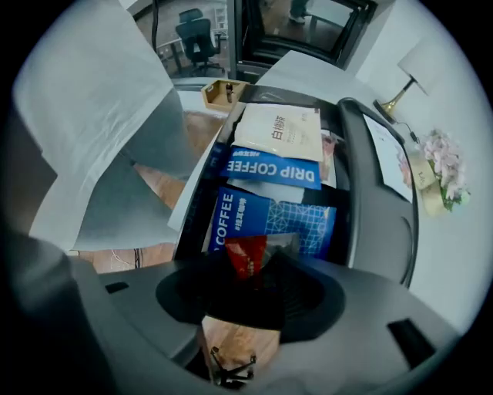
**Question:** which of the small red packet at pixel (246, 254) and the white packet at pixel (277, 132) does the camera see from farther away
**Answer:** The white packet.

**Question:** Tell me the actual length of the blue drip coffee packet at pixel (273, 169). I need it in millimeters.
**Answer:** Approximately 95 mm.

